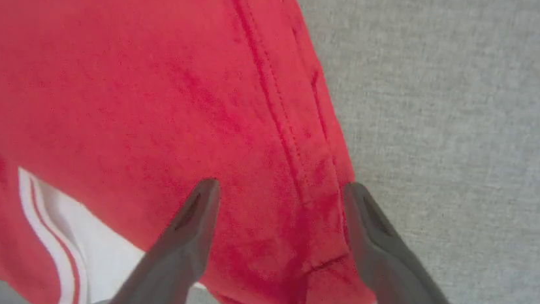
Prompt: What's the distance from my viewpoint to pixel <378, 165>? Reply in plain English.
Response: It's about 13.1 cm away.

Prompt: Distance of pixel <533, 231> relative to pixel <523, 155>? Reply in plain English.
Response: They're about 3.6 cm apart.

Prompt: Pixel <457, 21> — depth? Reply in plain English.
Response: Roughly 11.5 cm from the viewpoint.

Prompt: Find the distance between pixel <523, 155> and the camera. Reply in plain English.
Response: 12.6 cm or so.

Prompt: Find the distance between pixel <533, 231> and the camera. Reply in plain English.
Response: It's 13.5 cm away.

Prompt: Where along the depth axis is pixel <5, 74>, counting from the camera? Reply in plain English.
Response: It's roughly 12.3 cm from the lens.

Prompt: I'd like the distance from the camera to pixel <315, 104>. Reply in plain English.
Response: Roughly 12.4 cm.

